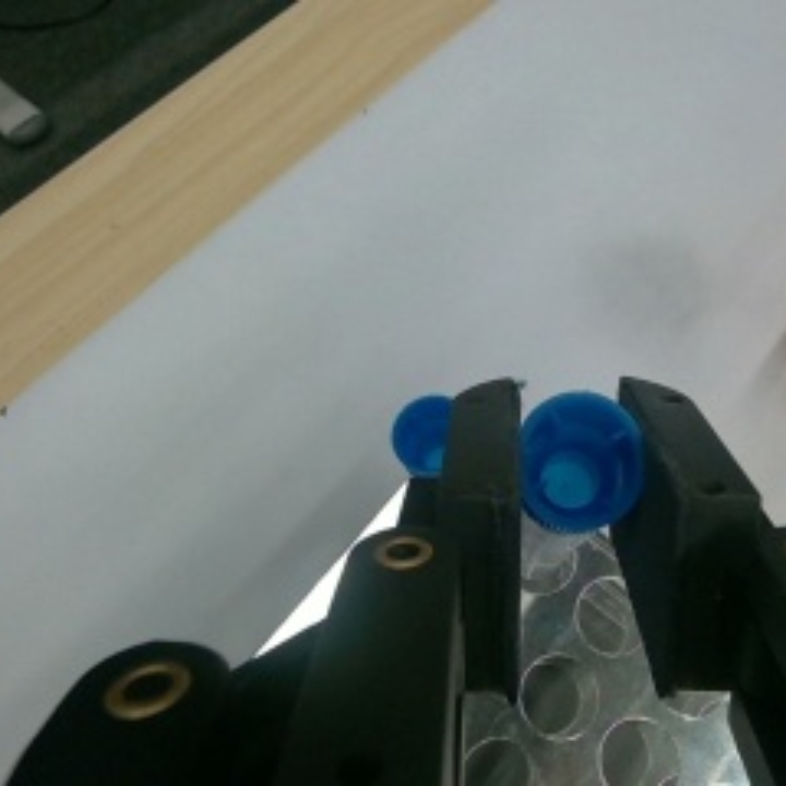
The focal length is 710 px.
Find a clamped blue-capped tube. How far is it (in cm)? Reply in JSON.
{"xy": [581, 433], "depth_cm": 9.5}
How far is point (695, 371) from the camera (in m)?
0.290
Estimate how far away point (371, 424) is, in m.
0.274
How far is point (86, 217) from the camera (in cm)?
32.9
